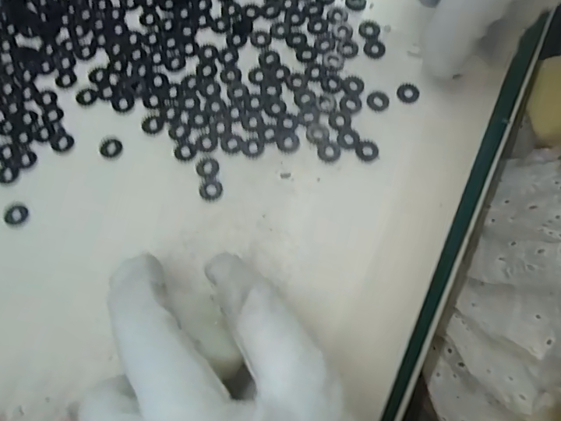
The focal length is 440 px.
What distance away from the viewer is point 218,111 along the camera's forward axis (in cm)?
21.5

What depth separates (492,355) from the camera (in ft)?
0.977

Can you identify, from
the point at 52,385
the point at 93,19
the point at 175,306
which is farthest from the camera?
the point at 93,19

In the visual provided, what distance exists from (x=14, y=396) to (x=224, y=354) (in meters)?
0.097

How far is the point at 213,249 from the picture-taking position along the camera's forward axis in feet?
0.647

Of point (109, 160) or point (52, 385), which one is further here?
point (109, 160)

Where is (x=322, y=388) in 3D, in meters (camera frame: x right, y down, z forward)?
(0.013, 0.056, 0.141)

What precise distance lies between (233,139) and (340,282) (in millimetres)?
83

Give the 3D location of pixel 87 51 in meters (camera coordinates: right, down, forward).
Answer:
(-0.099, -0.081, 0.227)

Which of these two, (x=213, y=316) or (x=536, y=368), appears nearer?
(x=213, y=316)

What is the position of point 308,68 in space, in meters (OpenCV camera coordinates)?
(0.014, -0.070, 0.218)

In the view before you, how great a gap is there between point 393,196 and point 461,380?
7.68 inches

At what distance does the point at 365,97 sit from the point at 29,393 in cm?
19.5

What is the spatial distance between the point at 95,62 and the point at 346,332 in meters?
0.178

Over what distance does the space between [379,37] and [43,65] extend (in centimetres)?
17.0

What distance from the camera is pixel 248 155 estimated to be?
0.681 feet

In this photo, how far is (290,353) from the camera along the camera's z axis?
0.482 feet

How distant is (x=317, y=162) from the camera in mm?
205

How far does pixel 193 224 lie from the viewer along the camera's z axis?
0.658ft

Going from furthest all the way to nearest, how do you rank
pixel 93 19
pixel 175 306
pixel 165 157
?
pixel 93 19 > pixel 165 157 > pixel 175 306

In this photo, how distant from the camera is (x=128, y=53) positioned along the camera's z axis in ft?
0.741

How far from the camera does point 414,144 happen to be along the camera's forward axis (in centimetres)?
20.5

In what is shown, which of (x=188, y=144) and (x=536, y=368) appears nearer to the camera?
(x=188, y=144)
